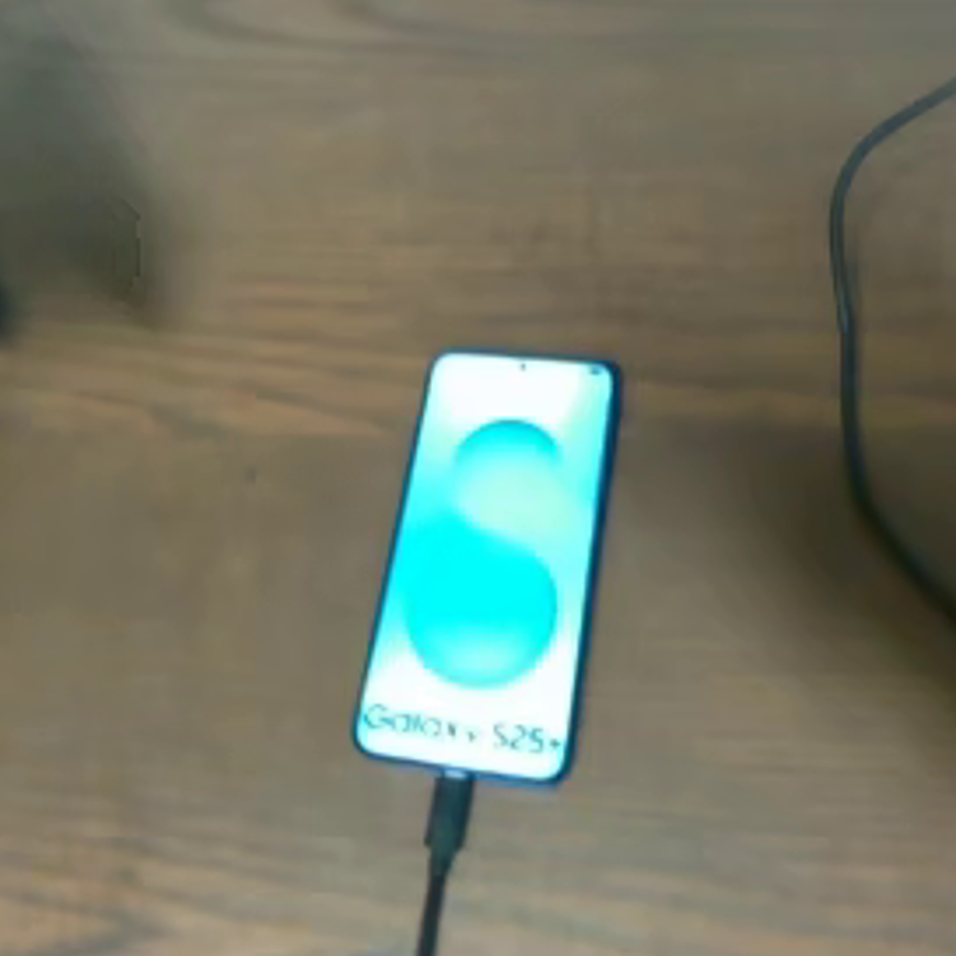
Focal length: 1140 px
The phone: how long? About 157 mm
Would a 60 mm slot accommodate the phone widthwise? No
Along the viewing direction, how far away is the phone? About 391 mm
